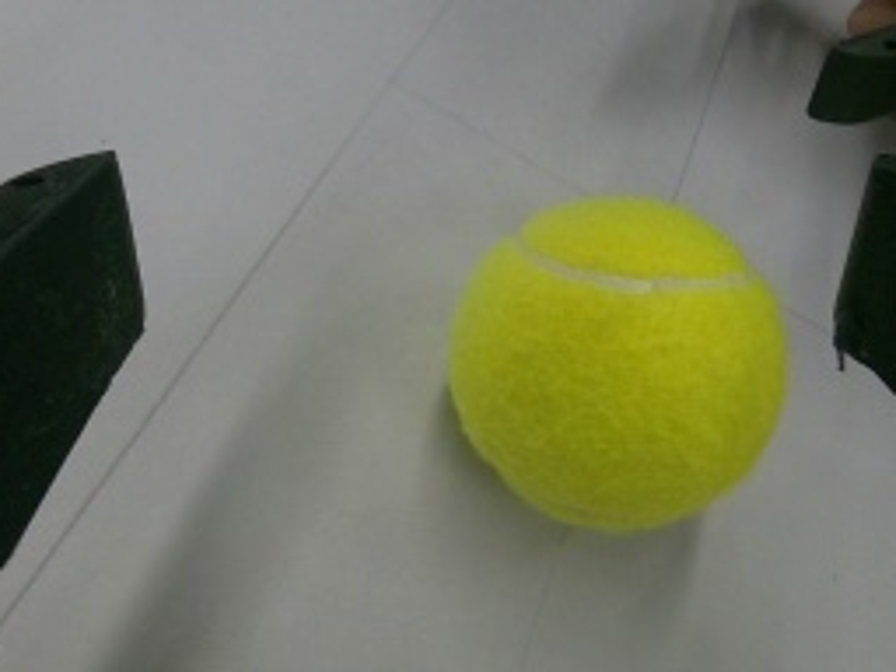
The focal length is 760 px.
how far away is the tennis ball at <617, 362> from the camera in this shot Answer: Somewhere near 5 in.
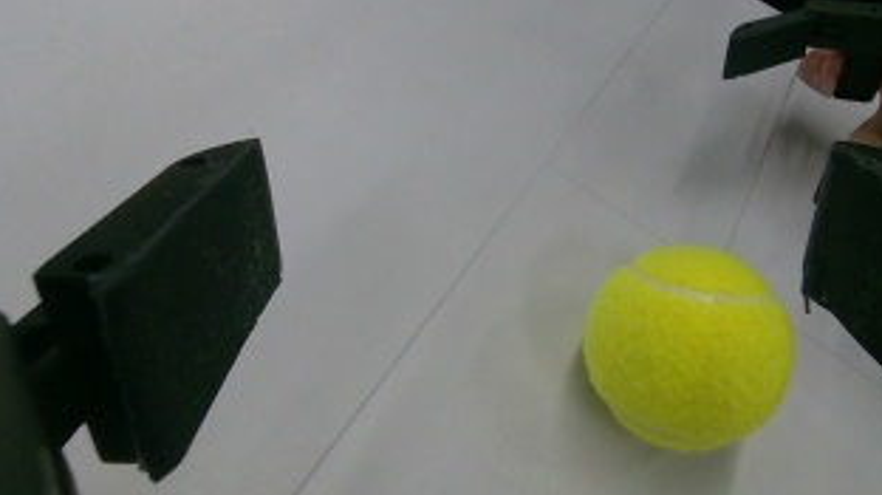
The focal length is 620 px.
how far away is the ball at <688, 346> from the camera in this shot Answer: Somewhere near 7 in.
